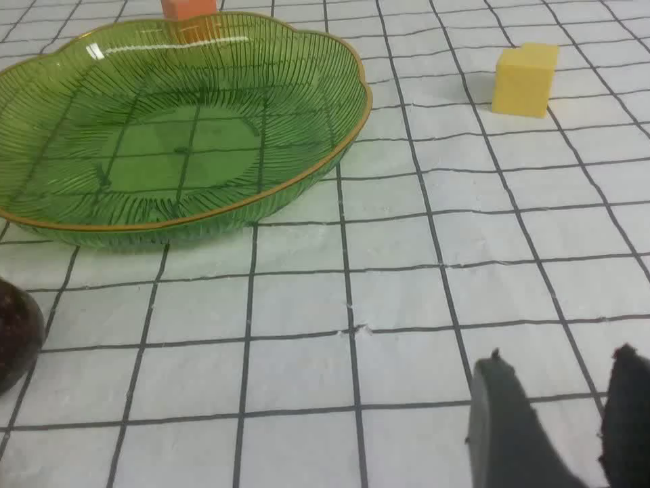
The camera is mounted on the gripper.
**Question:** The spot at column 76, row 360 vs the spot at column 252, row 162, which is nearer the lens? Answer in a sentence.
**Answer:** It looks like the spot at column 76, row 360 is nearer.

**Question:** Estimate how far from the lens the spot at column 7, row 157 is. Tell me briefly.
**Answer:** Around 381 mm.

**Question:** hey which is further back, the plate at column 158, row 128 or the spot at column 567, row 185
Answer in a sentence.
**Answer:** The plate at column 158, row 128 is the more distant one.

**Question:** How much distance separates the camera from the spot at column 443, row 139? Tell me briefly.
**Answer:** 392 mm.

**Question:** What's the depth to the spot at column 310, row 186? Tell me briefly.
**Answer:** 328 mm.

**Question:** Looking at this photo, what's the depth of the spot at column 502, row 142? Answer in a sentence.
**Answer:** I'd say 385 mm.

